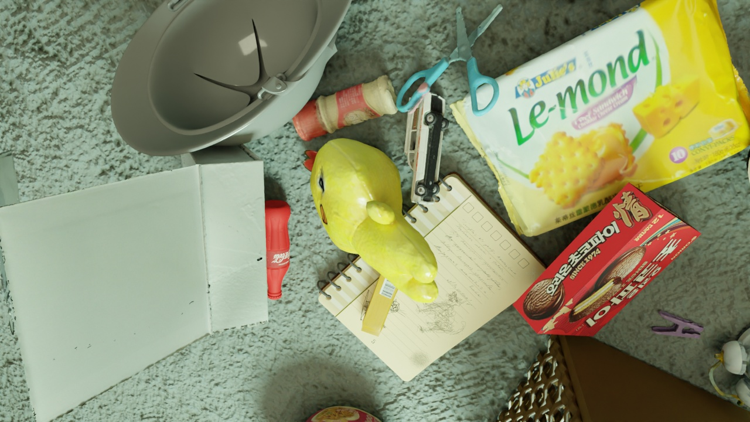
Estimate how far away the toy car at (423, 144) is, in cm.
55.1
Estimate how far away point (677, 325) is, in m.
0.58
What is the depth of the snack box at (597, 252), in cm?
52.3
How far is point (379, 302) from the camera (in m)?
0.59
